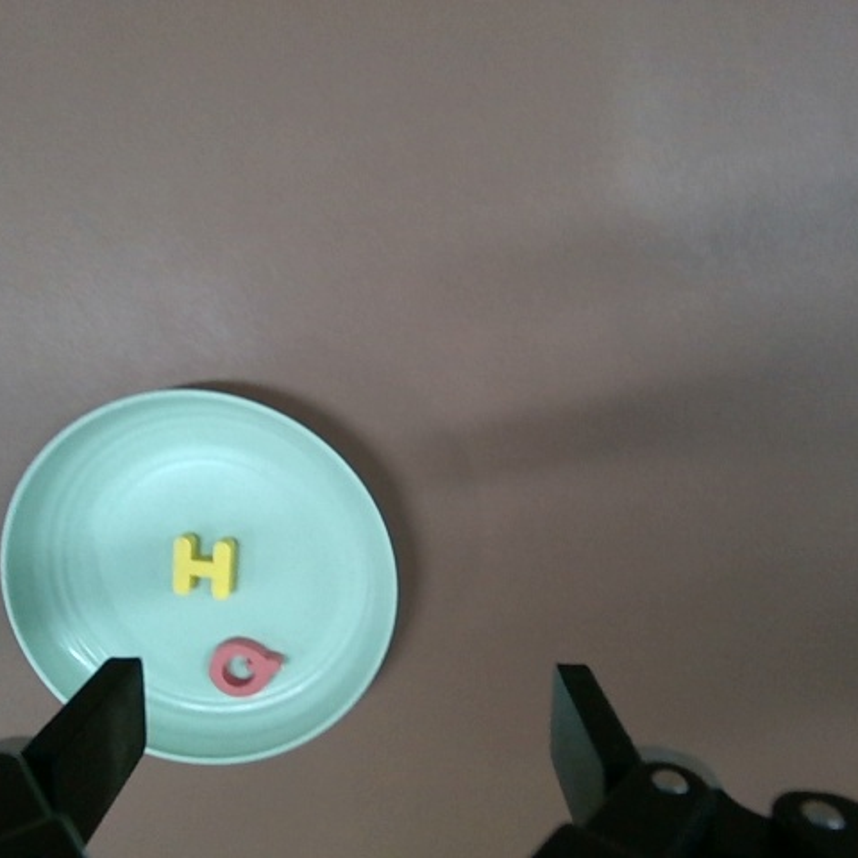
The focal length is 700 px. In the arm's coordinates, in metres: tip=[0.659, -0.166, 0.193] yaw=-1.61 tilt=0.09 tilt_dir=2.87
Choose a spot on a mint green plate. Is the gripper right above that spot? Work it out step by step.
Mint green plate: pixel (159, 465)
Where the gripper would land: (381, 491)
Error right in the picture: about -0.113 m
Error up in the picture: about 0.016 m
Picture right, in the arm's axes = (cos(yaw), sin(yaw)) = (cos(-1.61), sin(-1.61)) = (-0.039, -0.999)
Picture up, in the arm's axes = (-sin(yaw), cos(yaw)) = (0.999, -0.039)
Move = error right * picture right + error up * picture up = -0.113 * (-0.039, -0.999) + 0.016 * (0.999, -0.039) = (0.020, 0.112) m
Goal = tip + move = (0.659, -0.166) + (0.020, 0.112) = (0.679, -0.054) m
Length of the move = sqrt(0.020^2 + 0.112^2) = 0.114 m
Lined up (within 0.02 m)? 0.114 >= 0.02, so no
